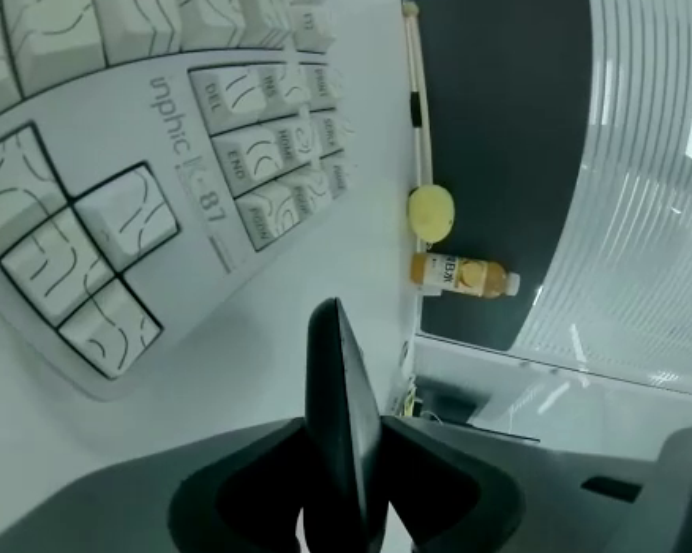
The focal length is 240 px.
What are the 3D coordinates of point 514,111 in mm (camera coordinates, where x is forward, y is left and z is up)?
(245, -218, 223)

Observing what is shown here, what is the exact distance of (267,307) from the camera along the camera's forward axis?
0.382ft

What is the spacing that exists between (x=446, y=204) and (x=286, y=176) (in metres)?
0.285

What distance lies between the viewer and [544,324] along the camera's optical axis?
42.2cm

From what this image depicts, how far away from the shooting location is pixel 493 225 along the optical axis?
1.151ft

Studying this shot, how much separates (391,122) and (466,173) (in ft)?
0.533

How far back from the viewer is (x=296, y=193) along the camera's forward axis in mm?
83

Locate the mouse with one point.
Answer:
[343, 421]

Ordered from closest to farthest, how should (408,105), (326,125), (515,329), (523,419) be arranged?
(326,125)
(408,105)
(515,329)
(523,419)

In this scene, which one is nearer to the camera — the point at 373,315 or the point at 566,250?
the point at 373,315

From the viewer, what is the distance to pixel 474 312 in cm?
46.8

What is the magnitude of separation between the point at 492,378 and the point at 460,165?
60.3 cm

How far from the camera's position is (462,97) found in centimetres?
26.6

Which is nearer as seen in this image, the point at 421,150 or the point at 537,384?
the point at 421,150

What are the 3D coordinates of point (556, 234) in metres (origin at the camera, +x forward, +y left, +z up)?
(0.305, -0.332, 0.074)

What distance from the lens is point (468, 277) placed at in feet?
1.222

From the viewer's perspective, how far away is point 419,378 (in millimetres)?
769

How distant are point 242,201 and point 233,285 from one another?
0.99 inches
